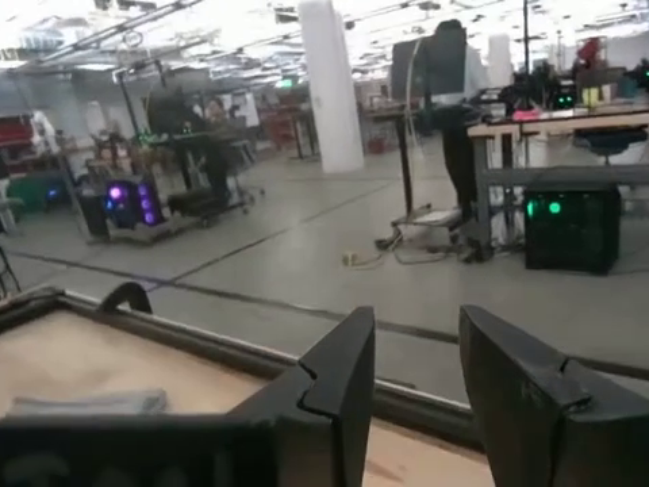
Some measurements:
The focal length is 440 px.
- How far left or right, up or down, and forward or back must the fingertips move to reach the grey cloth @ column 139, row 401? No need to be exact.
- Left: 23 cm / down: 22 cm / forward: 23 cm.
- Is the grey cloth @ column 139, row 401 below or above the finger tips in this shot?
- Below.
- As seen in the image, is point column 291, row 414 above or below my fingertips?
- Below.
